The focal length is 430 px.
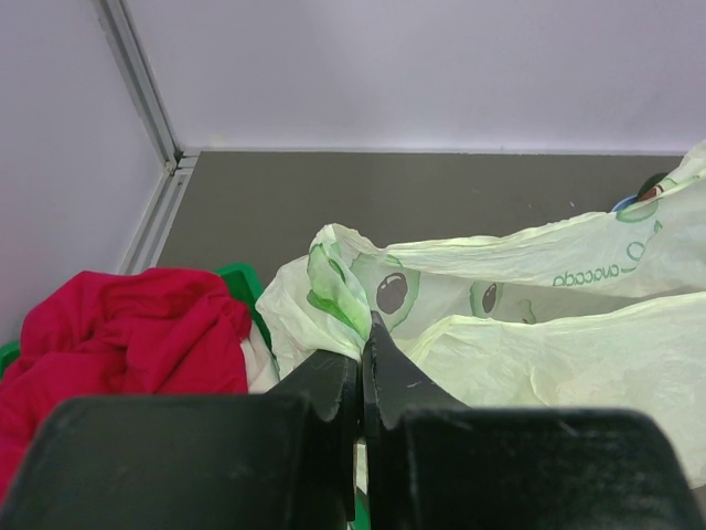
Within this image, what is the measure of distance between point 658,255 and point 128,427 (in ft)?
1.183

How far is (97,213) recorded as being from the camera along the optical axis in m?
0.547

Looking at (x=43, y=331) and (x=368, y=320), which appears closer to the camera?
(x=368, y=320)

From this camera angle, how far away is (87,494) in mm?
30

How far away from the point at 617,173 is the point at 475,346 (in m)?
0.577

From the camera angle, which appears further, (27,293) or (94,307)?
(27,293)

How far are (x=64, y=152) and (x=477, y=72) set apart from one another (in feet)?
1.779

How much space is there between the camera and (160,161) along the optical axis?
2.304ft

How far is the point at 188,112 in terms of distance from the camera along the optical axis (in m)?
0.670

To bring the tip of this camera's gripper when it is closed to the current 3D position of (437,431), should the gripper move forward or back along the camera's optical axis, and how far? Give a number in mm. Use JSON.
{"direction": "back", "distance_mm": 116}

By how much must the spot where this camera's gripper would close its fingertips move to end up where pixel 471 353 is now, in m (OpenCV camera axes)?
(0.058, 0.027, 0.077)

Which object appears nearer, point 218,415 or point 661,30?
point 218,415

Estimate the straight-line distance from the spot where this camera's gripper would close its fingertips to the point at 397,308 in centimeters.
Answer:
7.9

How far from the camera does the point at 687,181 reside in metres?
0.301

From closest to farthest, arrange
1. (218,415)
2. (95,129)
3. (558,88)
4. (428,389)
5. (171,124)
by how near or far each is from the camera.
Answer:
(218,415) → (428,389) → (95,129) → (558,88) → (171,124)

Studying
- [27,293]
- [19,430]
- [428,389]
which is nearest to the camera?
[428,389]

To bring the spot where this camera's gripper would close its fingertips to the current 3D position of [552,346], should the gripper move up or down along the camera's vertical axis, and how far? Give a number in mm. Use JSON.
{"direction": "down", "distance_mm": 23}

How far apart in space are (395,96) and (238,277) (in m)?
0.377

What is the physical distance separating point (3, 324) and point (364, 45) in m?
0.532

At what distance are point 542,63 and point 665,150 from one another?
27.7 cm

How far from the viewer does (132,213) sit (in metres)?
0.632

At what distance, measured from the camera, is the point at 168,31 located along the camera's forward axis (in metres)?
0.580

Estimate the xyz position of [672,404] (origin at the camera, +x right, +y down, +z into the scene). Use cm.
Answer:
(15.8, 7.0, 21.5)

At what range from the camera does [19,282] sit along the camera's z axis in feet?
1.388

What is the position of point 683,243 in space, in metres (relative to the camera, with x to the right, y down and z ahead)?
(0.236, -0.016, 0.309)

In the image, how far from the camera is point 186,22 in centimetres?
57.1

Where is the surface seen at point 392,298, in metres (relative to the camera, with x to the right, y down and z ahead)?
(0.017, 0.017, 0.220)
